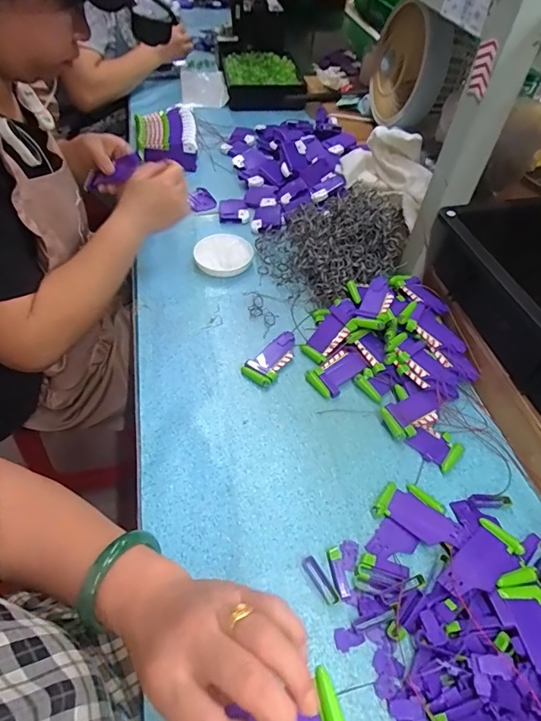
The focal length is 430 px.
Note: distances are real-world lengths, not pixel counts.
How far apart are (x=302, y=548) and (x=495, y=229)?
1.552 ft

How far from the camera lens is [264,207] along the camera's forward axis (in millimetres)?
781

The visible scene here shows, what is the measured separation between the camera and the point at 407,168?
69.5 centimetres

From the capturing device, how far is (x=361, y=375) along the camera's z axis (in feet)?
1.79

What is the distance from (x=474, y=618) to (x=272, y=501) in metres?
0.21

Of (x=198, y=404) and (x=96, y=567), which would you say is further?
(x=198, y=404)

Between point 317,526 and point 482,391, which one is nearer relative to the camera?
point 317,526

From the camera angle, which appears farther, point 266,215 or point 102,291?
point 266,215

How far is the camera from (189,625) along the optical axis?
0.774ft

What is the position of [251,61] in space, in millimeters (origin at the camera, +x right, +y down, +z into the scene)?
(-52, -807, 1162)

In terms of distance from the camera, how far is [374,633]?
0.38 m

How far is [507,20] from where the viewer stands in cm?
40.7

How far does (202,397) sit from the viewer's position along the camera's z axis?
52.9 centimetres

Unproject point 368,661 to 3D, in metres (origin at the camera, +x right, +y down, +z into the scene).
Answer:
(0.084, 0.258, 0.369)

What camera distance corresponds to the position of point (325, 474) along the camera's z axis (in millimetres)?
475

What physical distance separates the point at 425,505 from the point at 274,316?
0.32m

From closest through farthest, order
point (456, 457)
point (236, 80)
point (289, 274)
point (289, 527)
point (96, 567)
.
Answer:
point (96, 567)
point (289, 527)
point (456, 457)
point (289, 274)
point (236, 80)

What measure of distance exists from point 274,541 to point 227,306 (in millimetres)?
338

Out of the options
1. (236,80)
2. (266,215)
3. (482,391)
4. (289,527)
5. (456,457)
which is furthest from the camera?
(236,80)

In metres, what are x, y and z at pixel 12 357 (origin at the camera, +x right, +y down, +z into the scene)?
(-0.335, -0.003, 0.559)

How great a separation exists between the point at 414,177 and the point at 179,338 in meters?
0.44

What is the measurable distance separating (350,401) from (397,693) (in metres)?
0.29

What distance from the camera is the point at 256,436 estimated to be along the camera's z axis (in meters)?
0.50
